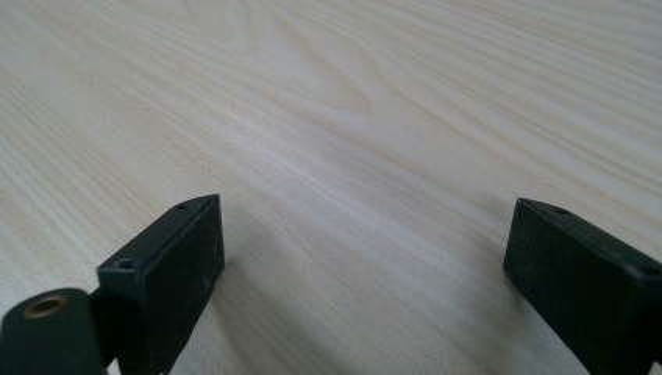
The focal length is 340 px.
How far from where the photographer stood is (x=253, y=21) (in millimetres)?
156

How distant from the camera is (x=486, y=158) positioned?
0.119 m

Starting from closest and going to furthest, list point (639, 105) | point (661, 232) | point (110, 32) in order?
point (661, 232) → point (639, 105) → point (110, 32)

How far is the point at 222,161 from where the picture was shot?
118 millimetres

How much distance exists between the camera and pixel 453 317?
0.094 m

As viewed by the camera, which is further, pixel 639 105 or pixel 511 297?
pixel 639 105

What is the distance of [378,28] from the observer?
0.153 metres

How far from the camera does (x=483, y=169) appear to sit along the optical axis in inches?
4.61

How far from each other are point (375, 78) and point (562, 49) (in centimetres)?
8.5

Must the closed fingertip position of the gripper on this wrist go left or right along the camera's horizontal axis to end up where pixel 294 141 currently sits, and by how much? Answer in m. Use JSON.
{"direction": "left", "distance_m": 0.022}

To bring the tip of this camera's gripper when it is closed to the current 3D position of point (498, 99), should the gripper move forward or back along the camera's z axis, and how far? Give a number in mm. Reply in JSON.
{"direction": "forward", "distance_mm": 20}

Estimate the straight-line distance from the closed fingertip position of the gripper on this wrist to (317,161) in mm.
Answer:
21

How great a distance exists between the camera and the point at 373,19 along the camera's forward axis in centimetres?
15.6

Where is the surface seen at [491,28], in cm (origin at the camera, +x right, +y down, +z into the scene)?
(7.3, -7.2, 15.3)

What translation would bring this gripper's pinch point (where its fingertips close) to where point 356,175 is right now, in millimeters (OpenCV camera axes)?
(0, -10, 4)

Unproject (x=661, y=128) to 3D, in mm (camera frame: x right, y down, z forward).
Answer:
(123, -22, 126)

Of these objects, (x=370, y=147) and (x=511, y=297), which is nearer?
(x=511, y=297)

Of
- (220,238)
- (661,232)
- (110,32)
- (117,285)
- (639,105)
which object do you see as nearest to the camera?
(117,285)

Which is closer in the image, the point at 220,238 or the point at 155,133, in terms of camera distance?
the point at 220,238

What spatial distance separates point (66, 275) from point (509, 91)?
0.546ft

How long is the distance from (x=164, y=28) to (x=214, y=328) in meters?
0.134

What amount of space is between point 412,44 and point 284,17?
60 mm

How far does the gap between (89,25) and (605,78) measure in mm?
225

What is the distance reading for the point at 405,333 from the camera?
9.2cm

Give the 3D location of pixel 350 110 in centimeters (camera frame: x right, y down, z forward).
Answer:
(0.8, -2.9, 13.0)

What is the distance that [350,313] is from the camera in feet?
0.310

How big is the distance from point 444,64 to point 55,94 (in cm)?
15.8
